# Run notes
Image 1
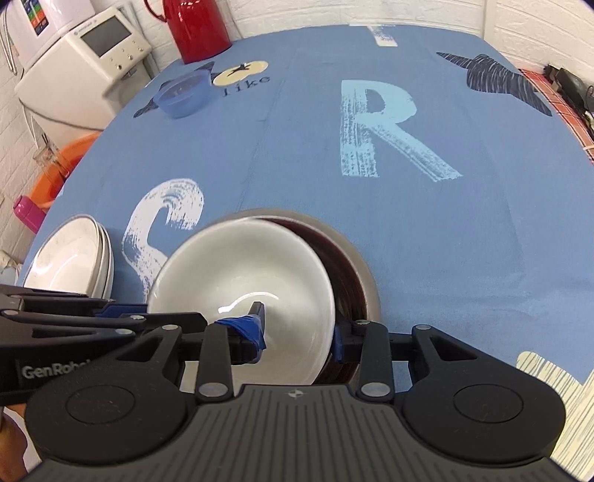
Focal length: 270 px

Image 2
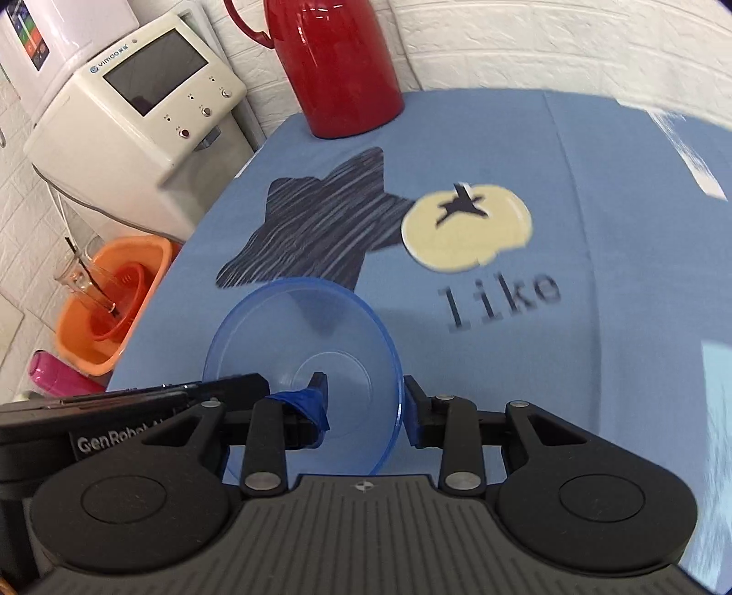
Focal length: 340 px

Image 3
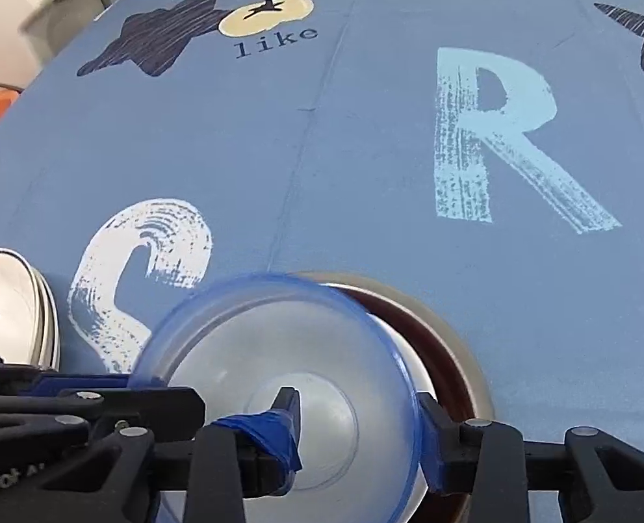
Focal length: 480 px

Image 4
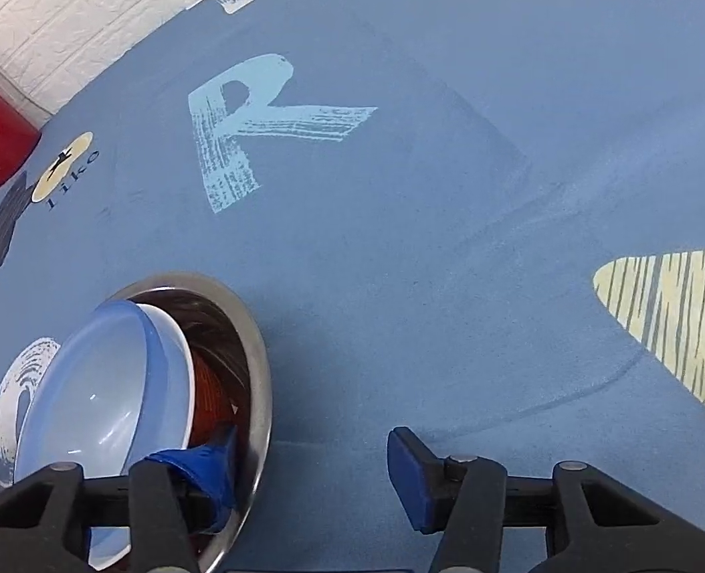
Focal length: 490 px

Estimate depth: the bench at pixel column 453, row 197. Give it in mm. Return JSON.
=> {"answer_mm": 224}
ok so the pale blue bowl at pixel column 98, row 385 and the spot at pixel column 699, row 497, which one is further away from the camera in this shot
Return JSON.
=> {"answer": "pale blue bowl at pixel column 98, row 385"}
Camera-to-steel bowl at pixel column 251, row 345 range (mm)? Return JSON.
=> {"answer_mm": 147}
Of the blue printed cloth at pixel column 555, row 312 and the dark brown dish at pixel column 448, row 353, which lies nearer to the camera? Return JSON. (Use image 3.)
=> {"answer": "dark brown dish"}
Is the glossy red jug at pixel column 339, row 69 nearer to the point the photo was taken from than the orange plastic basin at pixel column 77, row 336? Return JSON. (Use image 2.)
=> {"answer": true}
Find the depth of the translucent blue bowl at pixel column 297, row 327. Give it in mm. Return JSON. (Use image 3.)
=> {"answer_mm": 159}
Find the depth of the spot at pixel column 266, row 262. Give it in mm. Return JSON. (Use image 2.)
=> {"answer_mm": 308}
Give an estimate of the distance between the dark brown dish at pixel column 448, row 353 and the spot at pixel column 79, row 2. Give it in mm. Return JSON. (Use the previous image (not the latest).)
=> {"answer_mm": 892}
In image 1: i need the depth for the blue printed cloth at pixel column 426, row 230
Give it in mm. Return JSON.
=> {"answer_mm": 205}
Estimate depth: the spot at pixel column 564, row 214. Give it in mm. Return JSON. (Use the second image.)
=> {"answer_mm": 241}
